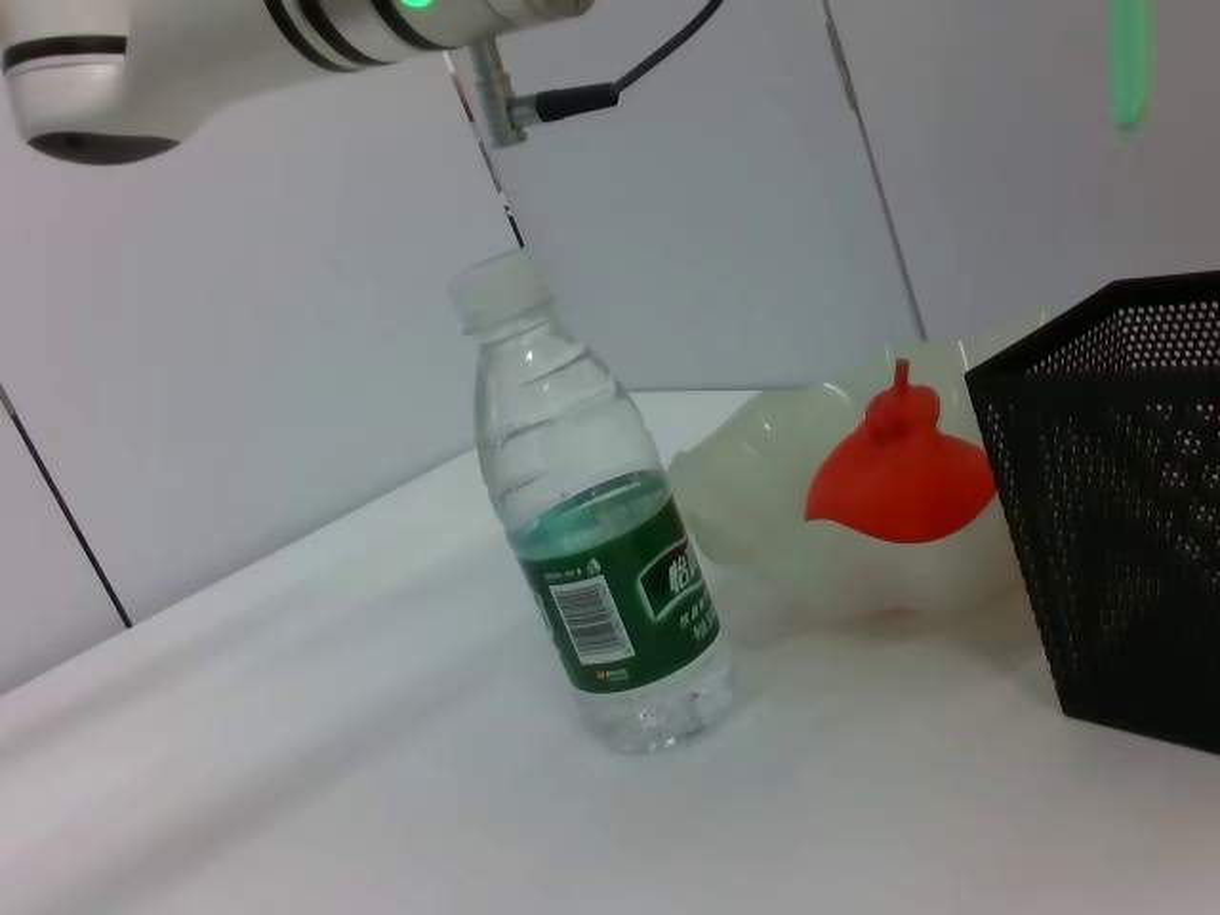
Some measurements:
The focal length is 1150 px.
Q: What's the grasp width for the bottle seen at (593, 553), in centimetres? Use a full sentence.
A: The real width of the bottle seen at (593, 553) is roughly 5.8 cm.
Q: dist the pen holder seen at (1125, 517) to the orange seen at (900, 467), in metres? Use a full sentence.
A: The pen holder seen at (1125, 517) and the orange seen at (900, 467) are 0.140 m apart.
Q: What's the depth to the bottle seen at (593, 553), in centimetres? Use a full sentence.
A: The distance between the lens and the bottle seen at (593, 553) is 38.4 cm.
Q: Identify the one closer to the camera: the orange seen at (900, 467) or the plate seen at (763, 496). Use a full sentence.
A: Looking at the orange seen at (900, 467) and the plate seen at (763, 496), what sits nearer the lens is the orange.
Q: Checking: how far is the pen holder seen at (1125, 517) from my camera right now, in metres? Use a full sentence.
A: The camera is separated from the pen holder seen at (1125, 517) by 0.292 m.
